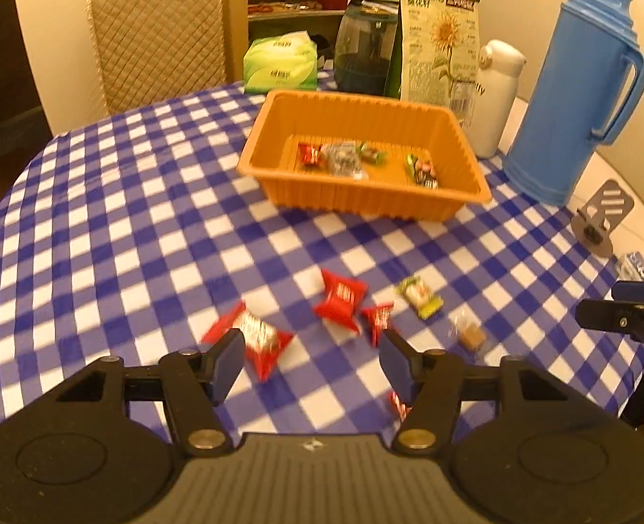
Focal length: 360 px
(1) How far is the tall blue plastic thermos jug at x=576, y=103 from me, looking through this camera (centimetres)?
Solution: About 34.7 cm.
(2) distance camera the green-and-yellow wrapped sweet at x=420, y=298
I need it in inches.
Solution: The green-and-yellow wrapped sweet at x=420, y=298 sits about 13.1 in away.
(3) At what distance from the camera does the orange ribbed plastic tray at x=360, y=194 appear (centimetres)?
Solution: Its depth is about 37.5 cm.
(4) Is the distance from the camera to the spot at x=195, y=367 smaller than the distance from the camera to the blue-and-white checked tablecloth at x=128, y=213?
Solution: Yep.
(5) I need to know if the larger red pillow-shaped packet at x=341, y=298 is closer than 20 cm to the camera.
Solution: Nope.
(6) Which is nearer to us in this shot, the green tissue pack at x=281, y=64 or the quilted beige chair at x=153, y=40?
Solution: The closer one is the green tissue pack.
